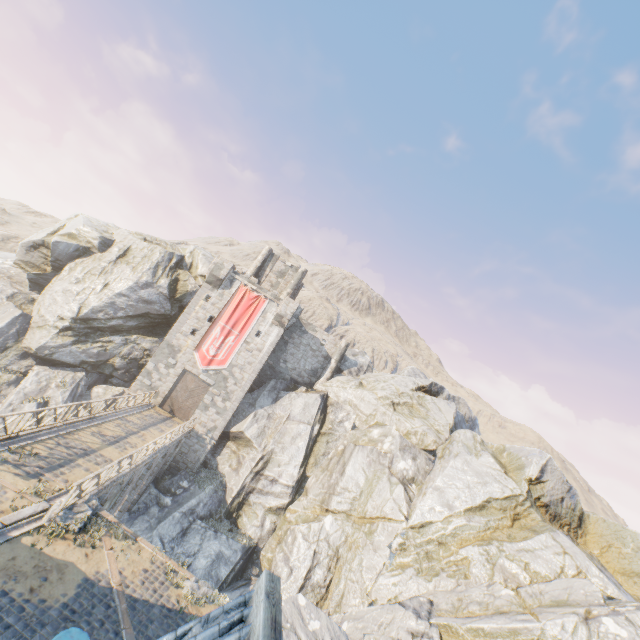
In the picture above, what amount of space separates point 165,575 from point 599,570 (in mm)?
21038

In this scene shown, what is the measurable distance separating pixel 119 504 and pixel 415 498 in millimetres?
18517

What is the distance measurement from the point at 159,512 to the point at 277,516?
8757mm

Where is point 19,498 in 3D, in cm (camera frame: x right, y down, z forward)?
(-1022, 607, 1088)

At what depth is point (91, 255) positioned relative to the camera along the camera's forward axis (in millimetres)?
33250

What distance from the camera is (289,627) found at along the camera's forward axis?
11.6m

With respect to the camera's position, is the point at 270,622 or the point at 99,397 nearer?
the point at 270,622

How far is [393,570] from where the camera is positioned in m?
17.8

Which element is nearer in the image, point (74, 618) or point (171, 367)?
point (74, 618)

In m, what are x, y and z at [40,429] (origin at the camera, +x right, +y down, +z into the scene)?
(-13.14, 5.15, 15.05)

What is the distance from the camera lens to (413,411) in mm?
30203

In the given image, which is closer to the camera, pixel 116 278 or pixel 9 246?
pixel 116 278

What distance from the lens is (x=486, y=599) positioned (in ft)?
49.2

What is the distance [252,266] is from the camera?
3678 centimetres

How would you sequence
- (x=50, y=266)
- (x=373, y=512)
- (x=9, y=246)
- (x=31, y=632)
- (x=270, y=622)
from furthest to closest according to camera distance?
(x=9, y=246) → (x=50, y=266) → (x=373, y=512) → (x=31, y=632) → (x=270, y=622)

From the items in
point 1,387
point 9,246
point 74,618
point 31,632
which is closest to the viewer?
point 31,632

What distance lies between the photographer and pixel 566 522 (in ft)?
67.7

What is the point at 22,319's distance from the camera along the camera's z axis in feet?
94.6

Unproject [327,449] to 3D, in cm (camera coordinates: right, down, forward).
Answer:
(66, 1146, 2833)

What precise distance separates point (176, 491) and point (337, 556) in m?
14.1

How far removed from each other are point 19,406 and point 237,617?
1283 inches

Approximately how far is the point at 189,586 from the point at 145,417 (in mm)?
15956

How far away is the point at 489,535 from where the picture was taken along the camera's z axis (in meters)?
18.8
